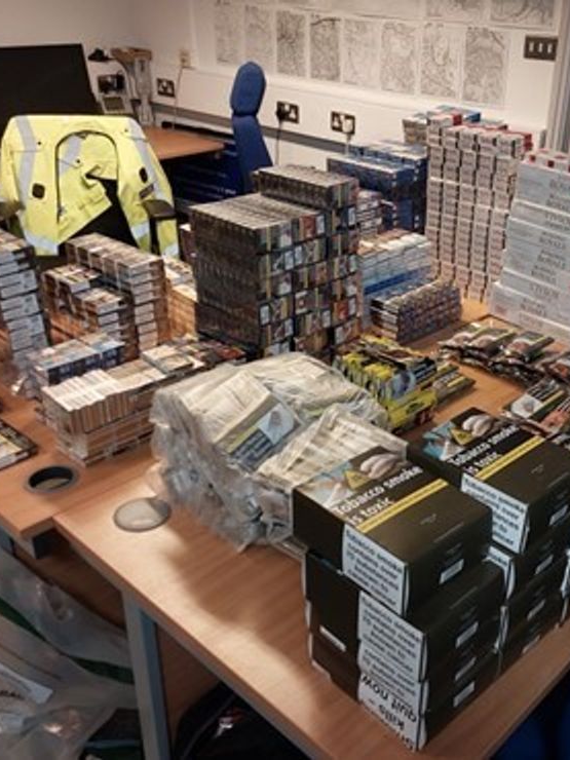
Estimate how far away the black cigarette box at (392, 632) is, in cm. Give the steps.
Opposite edges: (309, 617), (497, 623)
Physical size ≈ 22.8 cm
Size in the image = sqrt((497 - 309)^2 + (623 - 617)^2) = 188 px
Focal length ≈ 760 px
Distance = focal length * physical size / size in the image = 760 * 22.8 / 188 = 92.2 cm
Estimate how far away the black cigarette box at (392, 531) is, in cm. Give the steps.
Opposite edges: (317, 478), (461, 573)
Physical size ≈ 20.8 cm
Size in the image = sqrt((461 - 317)^2 + (573 - 478)^2) = 173 px
Distance = focal length * physical size / size in the image = 760 * 20.8 / 173 = 91.4 cm
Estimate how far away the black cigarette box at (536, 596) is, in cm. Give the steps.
Opposite edges: (565, 566), (500, 639)
Physical size ≈ 13.6 cm
Size in the image = sqrt((565 - 500)^2 + (639 - 566)^2) = 98 px
Distance = focal length * physical size / size in the image = 760 * 13.6 / 98 = 105.5 cm
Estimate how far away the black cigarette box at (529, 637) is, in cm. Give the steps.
Opposite edges: (499, 657), (561, 602)
Physical size ≈ 11.8 cm
Size in the image = sqrt((561 - 499)^2 + (657 - 602)^2) = 83 px
Distance = focal length * physical size / size in the image = 760 * 11.8 / 83 = 108.0 cm
